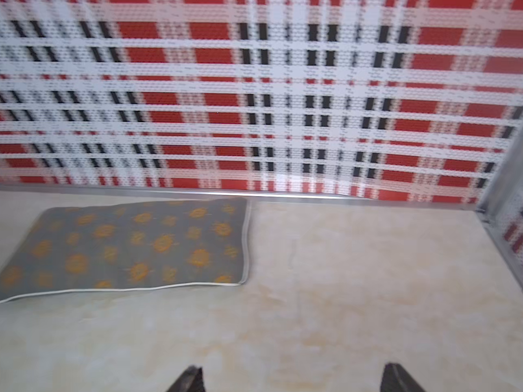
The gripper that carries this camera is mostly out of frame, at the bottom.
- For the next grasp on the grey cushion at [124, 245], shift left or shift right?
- left
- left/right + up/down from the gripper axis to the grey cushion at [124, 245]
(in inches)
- left by 9.9 inches / down by 4.4 inches
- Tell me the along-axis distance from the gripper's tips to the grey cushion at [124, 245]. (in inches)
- 11.6 inches
